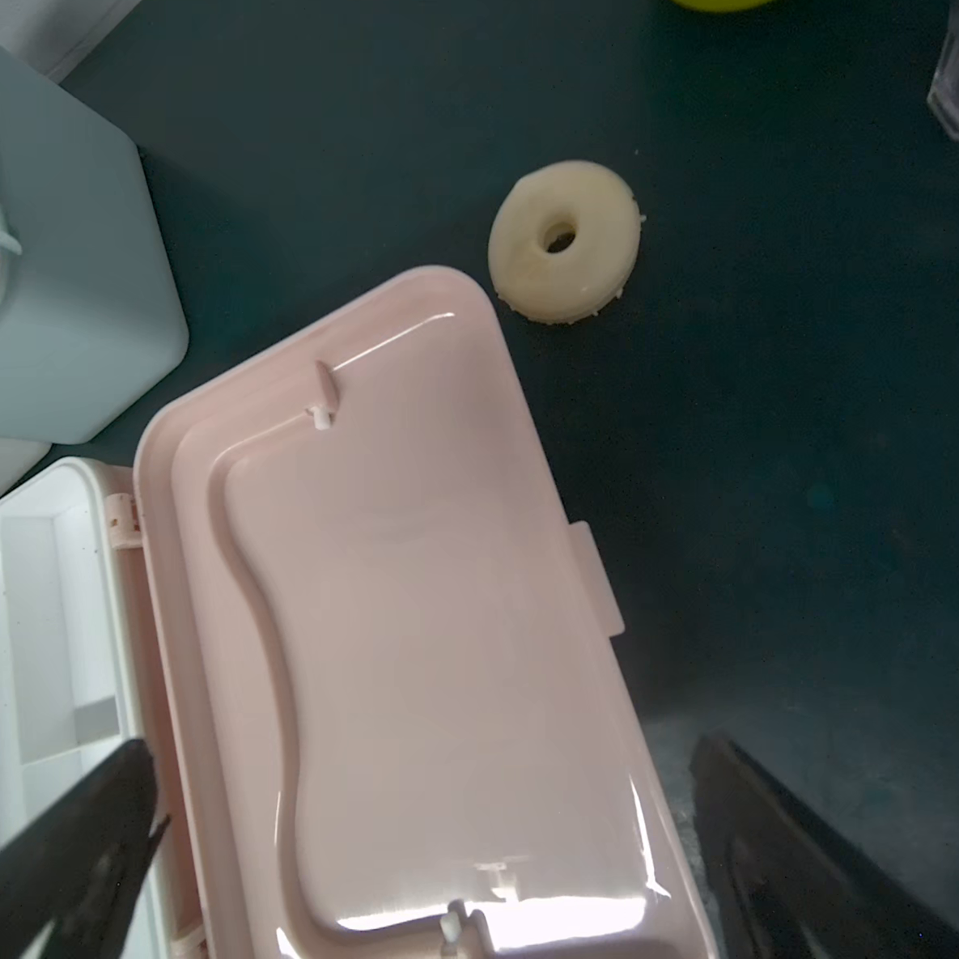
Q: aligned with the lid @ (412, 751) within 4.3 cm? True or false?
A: False
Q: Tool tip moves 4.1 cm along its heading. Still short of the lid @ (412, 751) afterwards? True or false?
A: True
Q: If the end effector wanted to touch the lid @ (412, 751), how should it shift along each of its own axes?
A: Left: 0.1 cm, down: 8.0 cm and forward: 6.5 cm
